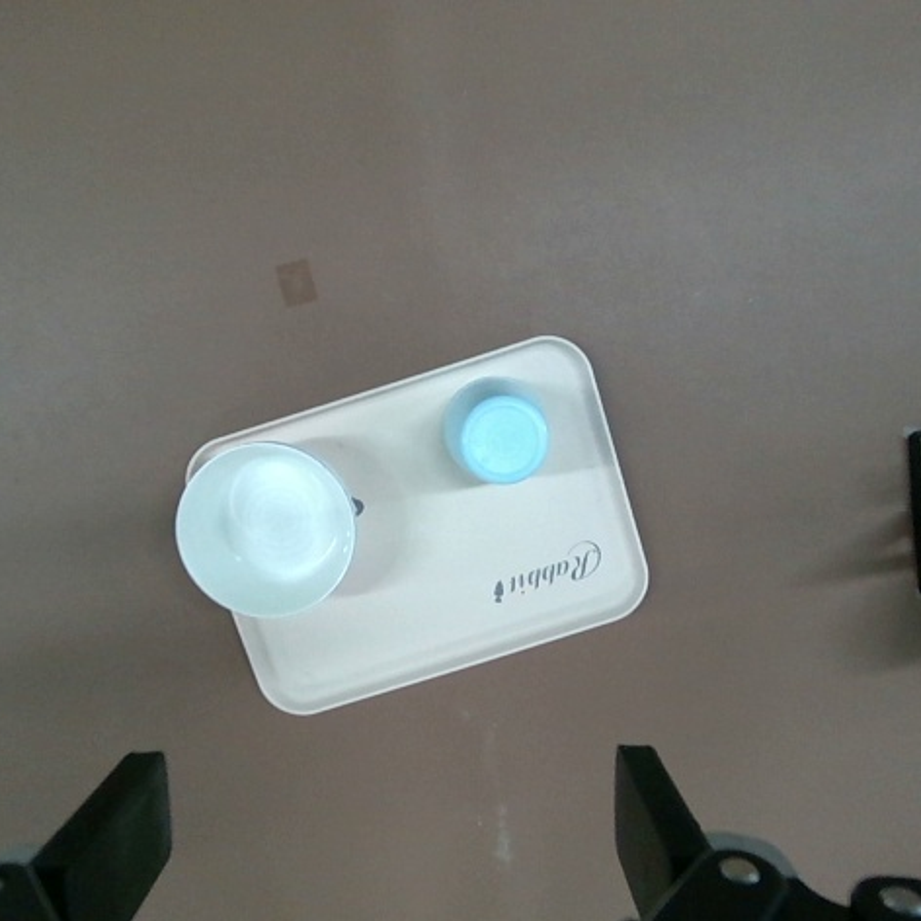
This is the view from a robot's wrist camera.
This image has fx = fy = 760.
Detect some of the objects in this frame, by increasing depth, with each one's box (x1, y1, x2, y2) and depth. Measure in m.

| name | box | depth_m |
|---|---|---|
| light blue cup | [443, 379, 550, 484] | 0.474 |
| white cup | [176, 443, 355, 619] | 0.546 |
| white rectangular tray | [187, 338, 648, 714] | 0.572 |

